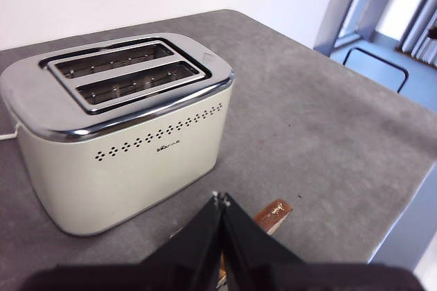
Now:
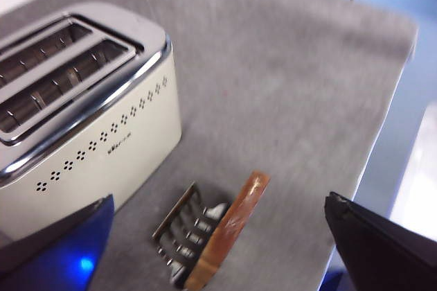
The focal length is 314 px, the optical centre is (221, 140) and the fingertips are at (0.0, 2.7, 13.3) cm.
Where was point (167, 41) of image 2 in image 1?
[230, 77]
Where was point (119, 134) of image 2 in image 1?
[171, 137]
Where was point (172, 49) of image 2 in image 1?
[232, 84]
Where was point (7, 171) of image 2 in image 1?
[78, 133]
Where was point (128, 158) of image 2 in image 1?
[170, 162]
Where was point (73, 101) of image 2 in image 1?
[146, 97]
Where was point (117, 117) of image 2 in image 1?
[175, 121]
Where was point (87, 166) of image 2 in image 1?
[139, 154]
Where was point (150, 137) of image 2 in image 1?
[192, 152]
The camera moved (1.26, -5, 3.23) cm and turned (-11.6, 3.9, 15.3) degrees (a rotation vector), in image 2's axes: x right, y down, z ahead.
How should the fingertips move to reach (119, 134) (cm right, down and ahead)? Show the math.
Same point in image 1: (171, 137)
Lens distortion: small
Corrected for the turn = (171, 137) rotated by (11.6, -3.9, -15.3) degrees = (140, 90)
Disparity in y = 90 - 134 = -44 px
Pixels from centre = 90 - 140 = -50 px
Depth = (focal length × move down - pixels from centre × move ahead) / disparity = (314 × (-5) - (-50) × 3.23) / (-44) = (-1570 - (-161.5)) / (-44) = -1408.5 / (-44) = 32.0 cm
Right of the camera = (x - centre x) × depth / focal length = (119 - 221) × 32.0 / 314 = -10.4 cm
Down from the camera = (y - centre y) × depth / focal length = (134 - 140) × 32.0 / 314 = -0.6 cm
From the fingertips = (right, down, depth) - fingertips = (-10.4, -0.6, 32.0) - (0.0, 2.7, 13.3) = (-10.4, -3.3, 18.7) cm
Would closing now pinch that exact spot? no
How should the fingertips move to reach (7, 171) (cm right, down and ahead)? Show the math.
Same point in image 1: (78, 133)
Lens distortion: small
Corrected for the turn = (78, 133) rotated by (11.6, -3.9, -15.3) degrees = (44, 111)
Disparity in y = 111 - 171 = -60 px
Pixels from centre = 111 - 140 = -29 px
Depth = (focal length × move down - pixels from centre × move ahead) / disparity = (314 × (-5) - (-29) × 3.23) / (-60) = (-1570 - (-93.67)) / (-60) = -1476.33 / (-60) = 24.6 cm
Right of the camera = (x - centre x) × depth / focal length = (7 - 221) × 24.6 / 314 = -16.8 cm
Down from the camera = (y - centre y) × depth / focal length = (171 - 140) × 24.6 / 314 = 2.4 cm
From the fingertips = (right, down, depth) - fingertips = (-16.8, 2.4, 24.6) - (0.0, 2.7, 13.3) = (-16.8, -0.3, 11.3) cm
Would closing now pinch that exact spot? no
